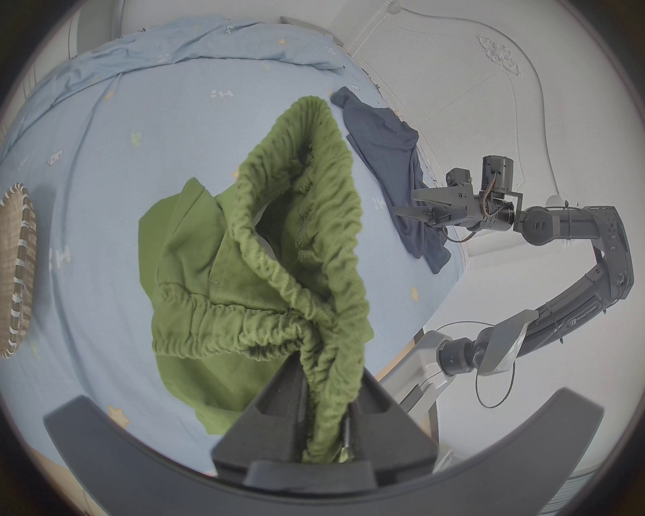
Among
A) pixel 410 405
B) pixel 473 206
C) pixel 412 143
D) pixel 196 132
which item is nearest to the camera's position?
pixel 473 206

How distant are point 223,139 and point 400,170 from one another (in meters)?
0.487

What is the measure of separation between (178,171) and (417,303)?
55.4 cm

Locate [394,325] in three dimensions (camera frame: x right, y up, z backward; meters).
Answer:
(0.156, -0.143, -0.343)

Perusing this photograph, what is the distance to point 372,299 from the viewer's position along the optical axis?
32.6 cm

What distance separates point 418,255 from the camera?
41.6 centimetres

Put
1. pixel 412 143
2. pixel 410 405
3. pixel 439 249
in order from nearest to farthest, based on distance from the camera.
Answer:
1. pixel 410 405
2. pixel 439 249
3. pixel 412 143

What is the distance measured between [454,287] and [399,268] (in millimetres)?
325

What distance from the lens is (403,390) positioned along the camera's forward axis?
0.297 m

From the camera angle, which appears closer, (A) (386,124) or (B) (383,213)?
(B) (383,213)

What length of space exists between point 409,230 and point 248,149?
0.399m

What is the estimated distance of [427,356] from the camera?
1.117ft

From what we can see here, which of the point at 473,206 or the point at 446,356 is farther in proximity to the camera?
the point at 446,356

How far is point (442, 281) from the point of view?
1.561 ft

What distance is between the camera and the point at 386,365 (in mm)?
315

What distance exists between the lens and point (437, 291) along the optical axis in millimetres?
452

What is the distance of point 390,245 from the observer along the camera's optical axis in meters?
0.385

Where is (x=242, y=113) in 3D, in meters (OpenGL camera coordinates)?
(-0.164, 0.297, -0.272)

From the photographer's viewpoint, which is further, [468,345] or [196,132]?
[468,345]

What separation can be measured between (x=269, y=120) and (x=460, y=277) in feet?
2.532

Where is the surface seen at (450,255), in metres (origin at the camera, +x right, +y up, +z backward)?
(0.421, 0.011, -0.491)

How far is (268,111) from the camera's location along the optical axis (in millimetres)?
303

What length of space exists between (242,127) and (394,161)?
43.6 cm
